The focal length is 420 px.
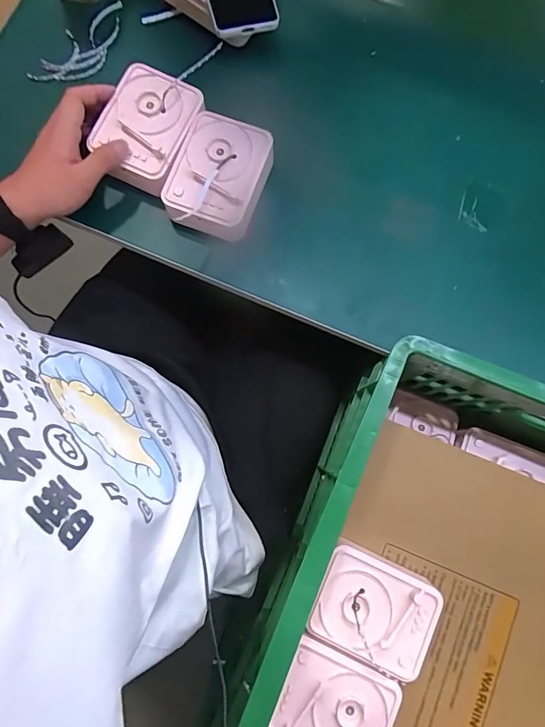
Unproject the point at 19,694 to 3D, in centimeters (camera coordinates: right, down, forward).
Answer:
(-11.5, 15.0, 18.9)

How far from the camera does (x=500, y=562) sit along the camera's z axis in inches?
19.17

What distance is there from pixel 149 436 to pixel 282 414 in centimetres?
26.3

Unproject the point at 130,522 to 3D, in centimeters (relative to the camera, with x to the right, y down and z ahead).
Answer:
(-10.9, 12.2, 31.9)

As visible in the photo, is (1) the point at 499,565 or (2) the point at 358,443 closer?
(2) the point at 358,443

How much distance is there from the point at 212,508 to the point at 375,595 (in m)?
0.20

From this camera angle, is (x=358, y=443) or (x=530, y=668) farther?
(x=530, y=668)

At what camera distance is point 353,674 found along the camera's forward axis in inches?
16.84

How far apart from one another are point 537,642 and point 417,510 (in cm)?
18.8

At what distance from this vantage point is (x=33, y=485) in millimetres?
254

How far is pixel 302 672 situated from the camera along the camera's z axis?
0.43m

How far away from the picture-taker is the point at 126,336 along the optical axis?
63.8 cm

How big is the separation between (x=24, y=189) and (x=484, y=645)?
70.5cm

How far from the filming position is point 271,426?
2.181 ft

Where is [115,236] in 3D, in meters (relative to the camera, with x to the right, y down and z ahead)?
(-0.186, -0.152, 0.496)

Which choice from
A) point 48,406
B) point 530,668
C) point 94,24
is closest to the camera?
point 48,406

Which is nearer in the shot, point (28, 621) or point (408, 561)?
point (28, 621)

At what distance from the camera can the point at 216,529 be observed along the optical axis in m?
0.49

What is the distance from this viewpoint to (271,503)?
2.145 ft

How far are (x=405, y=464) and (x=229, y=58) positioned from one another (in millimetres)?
575

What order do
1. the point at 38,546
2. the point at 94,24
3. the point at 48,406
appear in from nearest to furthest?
the point at 38,546 → the point at 48,406 → the point at 94,24

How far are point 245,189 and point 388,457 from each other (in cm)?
35.6

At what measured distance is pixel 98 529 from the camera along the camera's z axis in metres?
0.28
